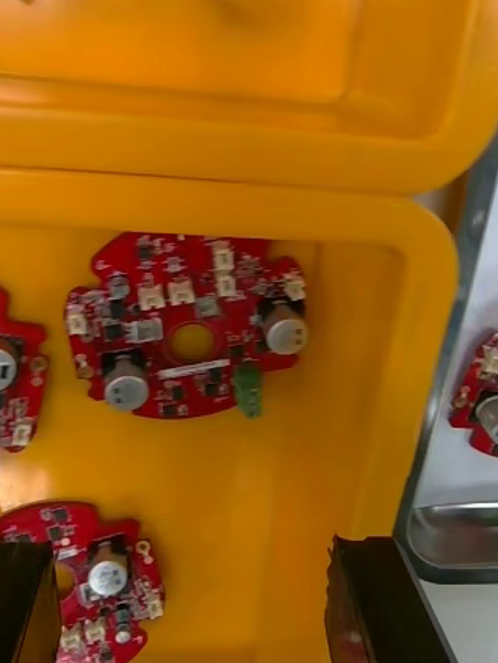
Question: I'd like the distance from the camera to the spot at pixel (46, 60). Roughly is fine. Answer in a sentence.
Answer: That's 19 cm.

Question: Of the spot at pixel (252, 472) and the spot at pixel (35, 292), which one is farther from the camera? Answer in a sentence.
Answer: I'd go with the spot at pixel (252, 472).

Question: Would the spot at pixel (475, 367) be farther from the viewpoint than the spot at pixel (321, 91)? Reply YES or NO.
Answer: YES

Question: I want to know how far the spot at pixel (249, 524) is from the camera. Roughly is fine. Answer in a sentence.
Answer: I'd estimate 29 cm.

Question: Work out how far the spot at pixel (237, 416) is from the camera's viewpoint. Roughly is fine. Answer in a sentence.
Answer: The spot at pixel (237, 416) sits about 27 cm away.

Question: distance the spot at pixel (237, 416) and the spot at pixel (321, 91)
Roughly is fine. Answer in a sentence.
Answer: They're about 14 cm apart.

